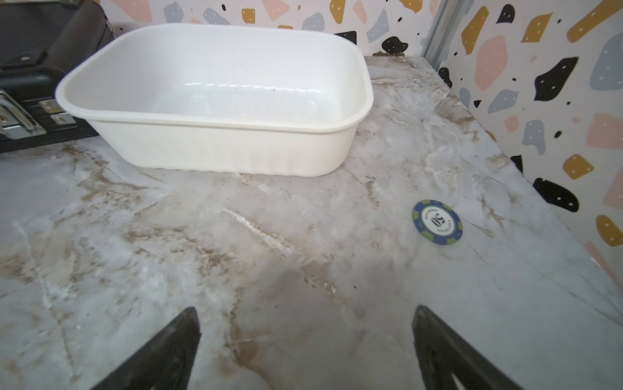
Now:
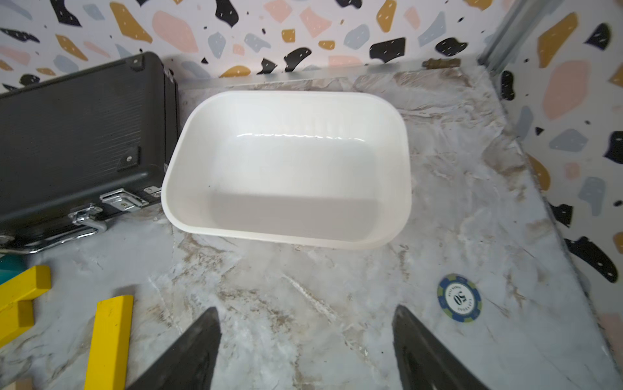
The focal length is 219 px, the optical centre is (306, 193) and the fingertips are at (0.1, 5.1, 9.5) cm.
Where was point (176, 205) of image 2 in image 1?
[77, 99]
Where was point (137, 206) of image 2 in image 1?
[25, 128]
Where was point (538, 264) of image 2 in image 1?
[507, 189]
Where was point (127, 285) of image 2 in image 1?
out of view
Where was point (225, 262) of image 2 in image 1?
[143, 199]
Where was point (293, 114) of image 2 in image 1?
[248, 57]
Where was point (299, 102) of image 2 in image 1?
[255, 39]
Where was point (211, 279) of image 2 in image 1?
[118, 219]
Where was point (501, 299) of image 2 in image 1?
[481, 220]
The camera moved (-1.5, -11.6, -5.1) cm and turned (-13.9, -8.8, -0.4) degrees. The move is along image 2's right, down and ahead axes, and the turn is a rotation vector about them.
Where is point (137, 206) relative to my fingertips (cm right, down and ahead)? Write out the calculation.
Same point in image 1: (25, 128)
Lens distortion: small
Corrected for the turn = (25, 128) rotated by (13.9, 8.8, 0.4) degrees = (79, 80)
Parallax in y = 80 - 206 = -126 px
Pixels from centre = 80 - 193 = -113 px
Depth = (focal length · move down - pixels from centre · move ahead) / parallax = (219 · (-11.6) - (-113) · (-5.1)) / (-126) = (-2540.4 - 576.3) / (-126) = -3116.7 / (-126) = 24.7 cm
Right of the camera ≈ -19.1 cm
Down from the camera ≈ 1.3 cm
Offset = (right, down, depth) - fingertips = (-19.1, 1.3, 24.7) - (0.1, 5.1, 9.5) = (-19.2, -3.8, 15.2) cm
Between the fingers? no
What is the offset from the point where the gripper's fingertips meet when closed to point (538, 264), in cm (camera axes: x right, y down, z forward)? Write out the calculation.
Same point in image 1: (507, 189)
Lens distortion: small
Corrected for the turn = (507, 189) rotated by (13.9, 8.8, 0.4) degrees = (590, 130)
Parallax in y = 130 - 264 = -134 px
Pixels from centre = 130 - 193 = -63 px
Depth = (focal length · move down - pixels from centre · move ahead) / parallax = (219 · (-11.6) - (-63) · (-5.1)) / (-134) = (-2540.4 - 321.3) / (-134) = -2861.7 / (-134) = 21.4 cm
Right of the camera ≈ 22.8 cm
Down from the camera ≈ 6.4 cm
Offset = (right, down, depth) - fingertips = (22.8, 6.4, 21.4) - (0.1, 5.1, 9.5) = (22.7, 1.3, 11.9) cm
Between the fingers? no
